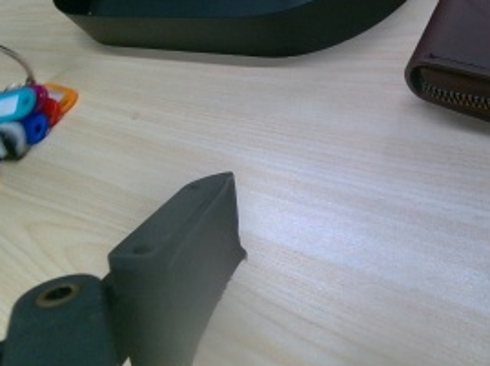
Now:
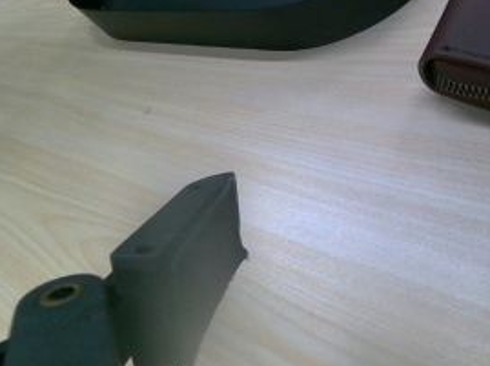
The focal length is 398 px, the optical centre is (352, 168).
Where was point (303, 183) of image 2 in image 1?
[292, 187]
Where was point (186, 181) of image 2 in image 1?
[178, 184]
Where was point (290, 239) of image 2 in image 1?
[279, 243]
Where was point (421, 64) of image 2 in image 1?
[408, 71]
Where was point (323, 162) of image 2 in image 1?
[311, 167]
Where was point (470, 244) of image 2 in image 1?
[456, 247]
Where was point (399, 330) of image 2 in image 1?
[387, 331]
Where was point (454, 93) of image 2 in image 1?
[439, 100]
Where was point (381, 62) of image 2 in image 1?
[369, 69]
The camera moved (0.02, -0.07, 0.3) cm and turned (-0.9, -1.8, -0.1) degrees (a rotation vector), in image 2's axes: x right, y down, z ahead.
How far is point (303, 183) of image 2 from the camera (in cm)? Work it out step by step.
Match in image 1: (292, 187)
Lens distortion: small
Without the rotation = (292, 187) rotated by (0.9, 1.8, 0.1) degrees = (305, 181)
Parallax in x = 305 - 303 = 2 px, too small to triangulate
Depth: about 17.1 cm
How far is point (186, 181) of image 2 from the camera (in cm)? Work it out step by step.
Match in image 1: (178, 184)
Lens distortion: small
Without the rotation = (178, 184) rotated by (0.9, 1.8, 0.1) degrees = (193, 177)
Parallax in x = 193 - 186 = 7 px, too small to triangulate
Depth: about 19.5 cm
